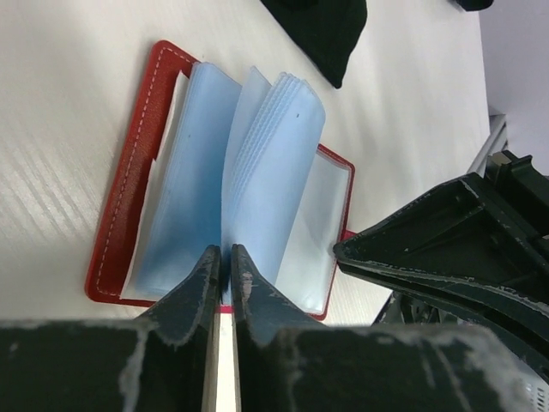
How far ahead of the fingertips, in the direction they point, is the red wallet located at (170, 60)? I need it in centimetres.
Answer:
6.2 cm
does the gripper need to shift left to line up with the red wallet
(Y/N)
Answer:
Y
